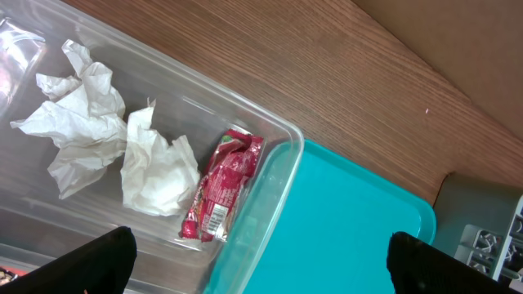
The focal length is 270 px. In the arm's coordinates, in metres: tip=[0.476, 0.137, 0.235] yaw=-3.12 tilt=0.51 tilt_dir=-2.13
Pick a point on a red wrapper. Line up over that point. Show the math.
Red wrapper: pixel (222, 187)
Going straight down, the gripper lands at: (206, 171)
Gap right in the image ≈ 0.019 m
Gap up in the image ≈ -0.018 m
Image right, in the arm's axes = (cos(yaw), sin(yaw)) = (cos(-3.12), sin(-3.12)) = (-1.000, -0.022)
Image up, in the arm's axes = (-sin(yaw), cos(yaw)) = (0.022, -1.000)
Move = gap right × image right + gap up × image up = 0.019 × (-1.000, -0.022) + (-0.018) × (0.022, -1.000) = (-0.019, 0.018) m
Goal = tip + move = (0.476, 0.137) + (-0.019, 0.018) = (0.457, 0.155) m
Length of the move = √((-0.019)² + 0.018²) = 0.026 m
Lined up before the move (within 0.02 m)? 0.026 ≥ 0.02, so no
